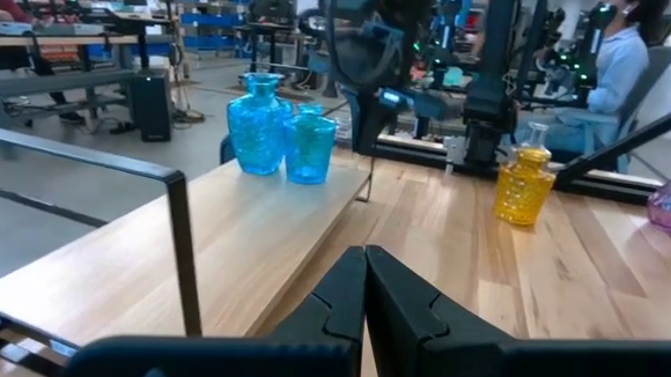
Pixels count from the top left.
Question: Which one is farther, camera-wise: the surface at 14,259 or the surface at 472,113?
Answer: surface at 14,259

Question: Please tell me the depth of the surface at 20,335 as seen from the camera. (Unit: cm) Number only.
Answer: 28.4

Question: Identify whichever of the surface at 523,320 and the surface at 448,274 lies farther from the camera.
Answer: surface at 448,274

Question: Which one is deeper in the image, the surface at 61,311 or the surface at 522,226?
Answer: surface at 522,226

